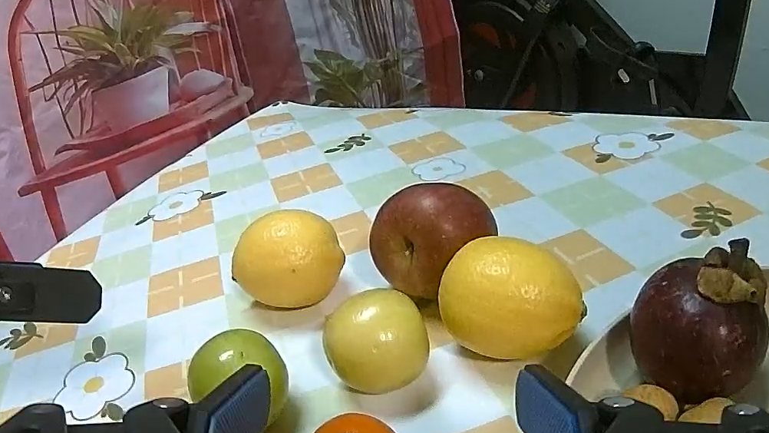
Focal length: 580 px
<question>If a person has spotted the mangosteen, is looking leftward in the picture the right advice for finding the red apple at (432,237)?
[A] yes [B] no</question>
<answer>A</answer>
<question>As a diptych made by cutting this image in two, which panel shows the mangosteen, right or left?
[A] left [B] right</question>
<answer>B</answer>
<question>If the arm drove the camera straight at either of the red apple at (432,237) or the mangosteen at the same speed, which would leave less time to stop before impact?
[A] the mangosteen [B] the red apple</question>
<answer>A</answer>
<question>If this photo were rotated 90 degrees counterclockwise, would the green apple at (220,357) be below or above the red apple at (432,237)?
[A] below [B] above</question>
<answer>A</answer>
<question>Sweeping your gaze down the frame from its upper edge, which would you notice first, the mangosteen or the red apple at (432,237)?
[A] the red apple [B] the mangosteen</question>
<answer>A</answer>
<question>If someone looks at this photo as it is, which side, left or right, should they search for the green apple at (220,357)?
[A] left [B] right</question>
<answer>A</answer>
